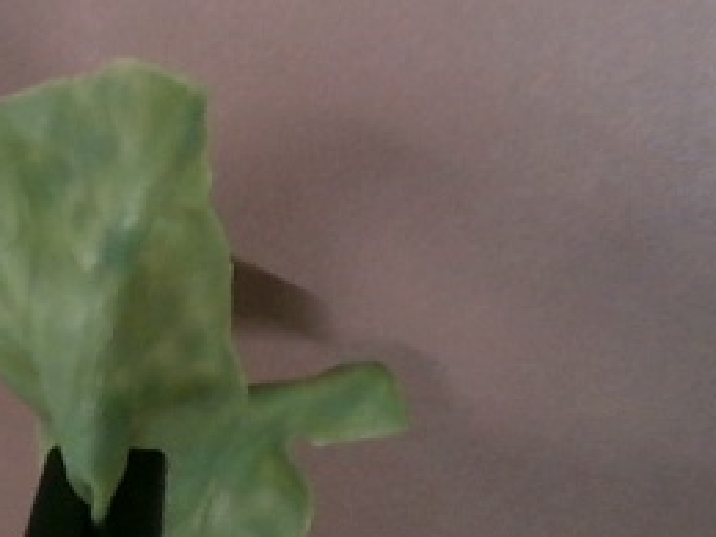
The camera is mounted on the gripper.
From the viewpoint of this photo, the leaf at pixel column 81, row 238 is 0.143 m away.
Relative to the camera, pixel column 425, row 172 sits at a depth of 0.234 m.
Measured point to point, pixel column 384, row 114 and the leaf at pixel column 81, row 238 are 0.101 m apart.
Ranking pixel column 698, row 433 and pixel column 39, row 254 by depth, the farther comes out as pixel column 698, row 433.
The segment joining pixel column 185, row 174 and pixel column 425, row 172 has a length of 0.092 m.
